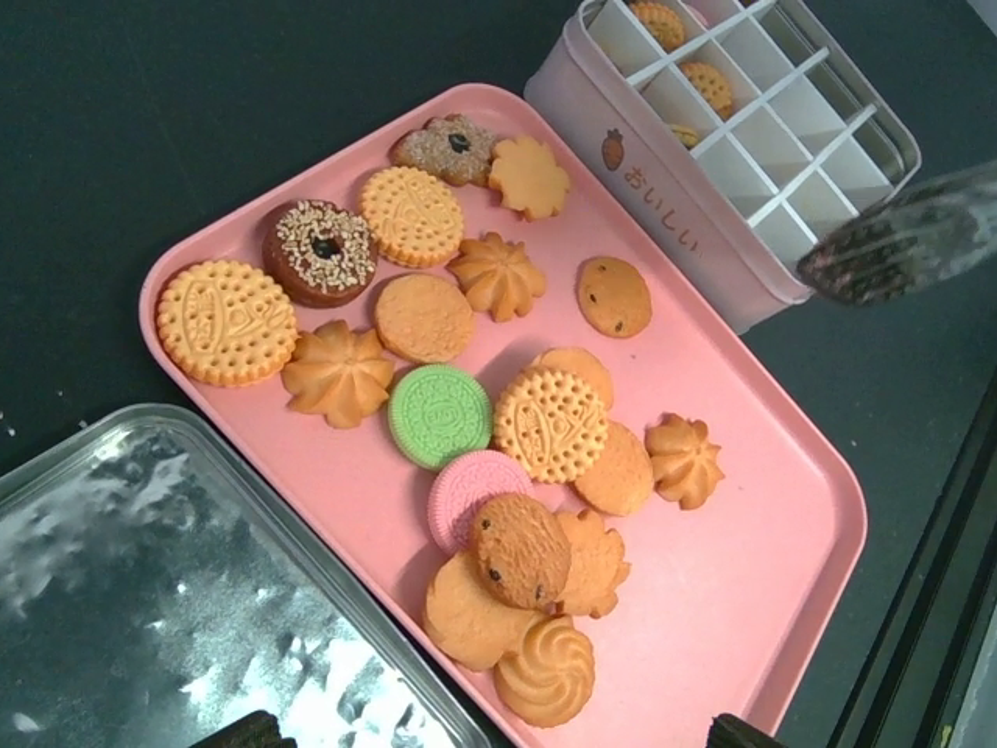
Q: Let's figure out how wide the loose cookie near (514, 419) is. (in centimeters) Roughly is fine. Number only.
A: 5
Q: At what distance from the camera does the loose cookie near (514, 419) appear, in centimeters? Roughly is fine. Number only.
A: 27
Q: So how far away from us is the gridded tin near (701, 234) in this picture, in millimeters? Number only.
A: 330
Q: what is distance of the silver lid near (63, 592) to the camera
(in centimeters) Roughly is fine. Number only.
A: 21
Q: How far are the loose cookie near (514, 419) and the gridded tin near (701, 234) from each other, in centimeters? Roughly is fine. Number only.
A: 14
